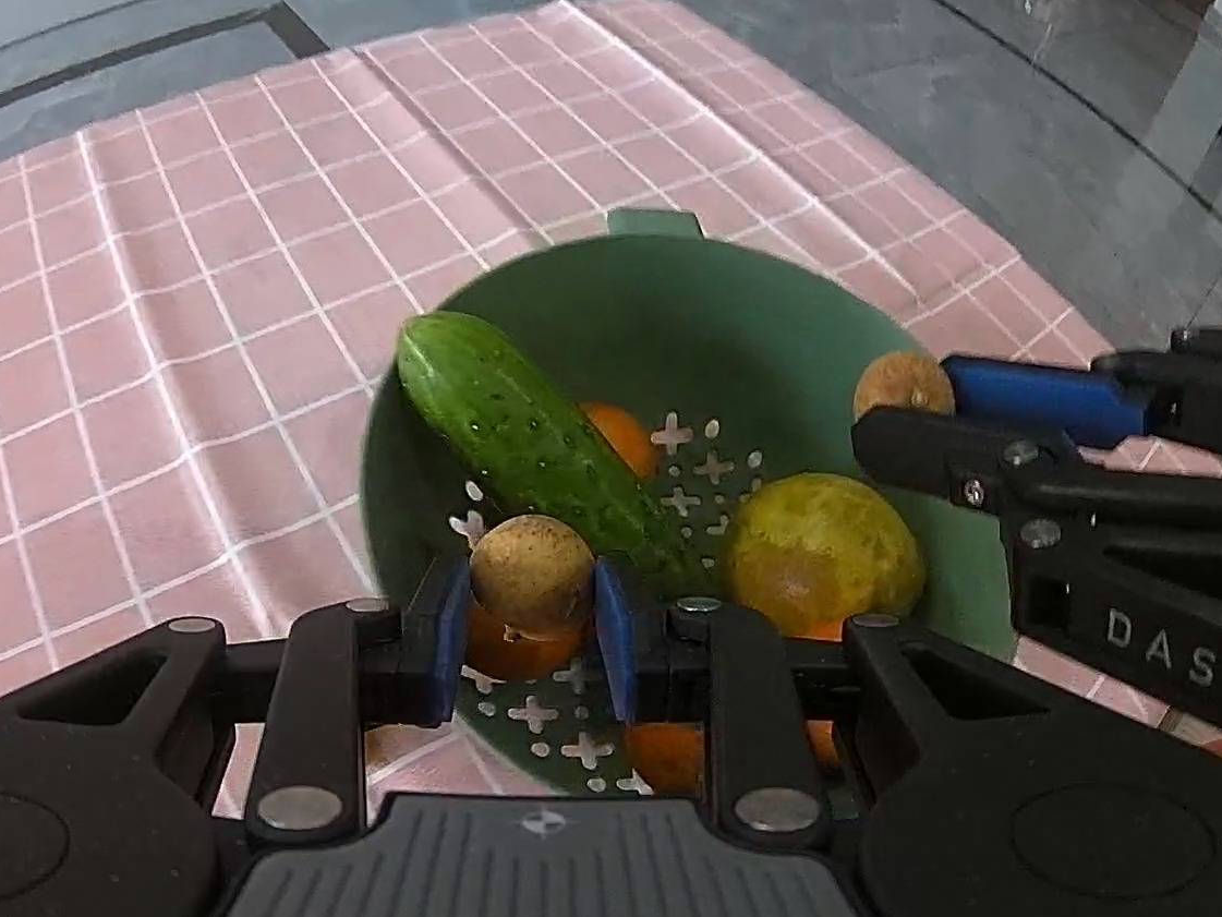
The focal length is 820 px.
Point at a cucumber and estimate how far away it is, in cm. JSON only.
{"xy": [504, 420], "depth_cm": 21.7}
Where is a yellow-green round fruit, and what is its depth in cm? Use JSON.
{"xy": [819, 547], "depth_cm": 23.1}
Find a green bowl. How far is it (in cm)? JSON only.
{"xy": [728, 346], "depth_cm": 29.9}
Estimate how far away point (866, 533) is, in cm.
23.0
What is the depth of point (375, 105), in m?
0.45
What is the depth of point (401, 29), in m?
1.33
